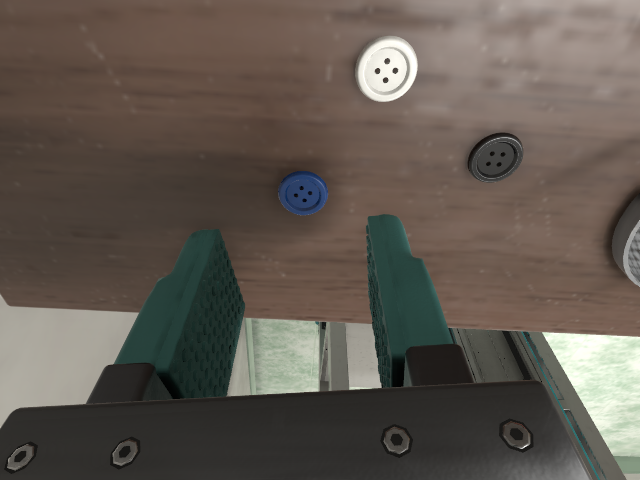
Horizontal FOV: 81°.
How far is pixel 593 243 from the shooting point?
0.180m

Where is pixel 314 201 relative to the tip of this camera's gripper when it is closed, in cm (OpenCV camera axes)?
(0.4, -2.6, 3.3)

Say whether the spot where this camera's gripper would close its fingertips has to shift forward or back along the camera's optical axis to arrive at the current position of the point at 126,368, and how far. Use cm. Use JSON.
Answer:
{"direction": "back", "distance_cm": 5.2}

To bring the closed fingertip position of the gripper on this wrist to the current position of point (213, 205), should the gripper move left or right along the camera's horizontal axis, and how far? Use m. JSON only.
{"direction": "left", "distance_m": 0.041}

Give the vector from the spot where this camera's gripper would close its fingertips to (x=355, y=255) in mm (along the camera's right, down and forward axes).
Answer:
(24, -1, 55)

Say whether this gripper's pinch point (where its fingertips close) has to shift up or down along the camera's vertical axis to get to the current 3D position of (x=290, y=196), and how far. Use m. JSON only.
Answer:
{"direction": "up", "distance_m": 0.028}

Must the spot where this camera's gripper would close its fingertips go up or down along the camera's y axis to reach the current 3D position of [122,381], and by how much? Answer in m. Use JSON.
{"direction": "down", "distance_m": 0.020}

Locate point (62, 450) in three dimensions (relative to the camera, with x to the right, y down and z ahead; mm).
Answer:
(-42, 35, 61)

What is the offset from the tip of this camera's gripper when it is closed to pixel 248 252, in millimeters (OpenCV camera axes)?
(-28, -3, 54)

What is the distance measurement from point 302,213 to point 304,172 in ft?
0.065

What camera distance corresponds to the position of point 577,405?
2.536 ft

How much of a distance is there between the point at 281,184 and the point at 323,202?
0.020 meters

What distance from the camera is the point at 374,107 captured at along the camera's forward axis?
0.140m

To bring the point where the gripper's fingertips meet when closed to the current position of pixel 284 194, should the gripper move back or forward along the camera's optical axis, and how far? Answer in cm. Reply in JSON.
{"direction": "forward", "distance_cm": 2.9}

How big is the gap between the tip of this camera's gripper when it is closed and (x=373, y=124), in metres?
0.062

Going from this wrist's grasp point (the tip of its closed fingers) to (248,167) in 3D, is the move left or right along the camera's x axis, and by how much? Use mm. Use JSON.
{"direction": "left", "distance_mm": 23}

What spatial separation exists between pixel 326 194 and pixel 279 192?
0.020m

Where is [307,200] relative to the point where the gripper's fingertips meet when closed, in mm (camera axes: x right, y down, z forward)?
(1, -26, 32)

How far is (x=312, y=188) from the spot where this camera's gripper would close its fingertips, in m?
0.042

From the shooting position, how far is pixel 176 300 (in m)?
0.095
